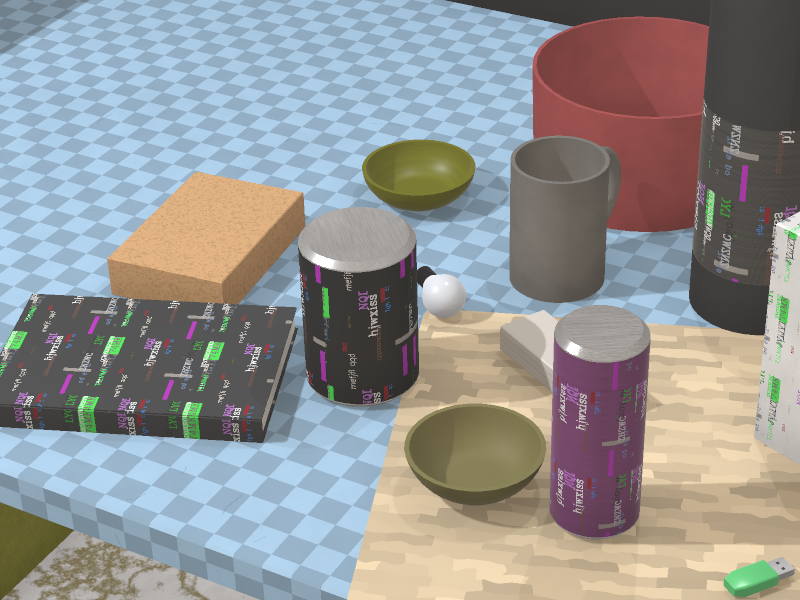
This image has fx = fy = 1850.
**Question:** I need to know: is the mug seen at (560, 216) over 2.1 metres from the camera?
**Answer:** No

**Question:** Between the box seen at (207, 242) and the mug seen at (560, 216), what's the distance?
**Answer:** ~0.25 metres

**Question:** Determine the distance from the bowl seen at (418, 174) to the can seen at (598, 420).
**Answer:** ~0.45 metres

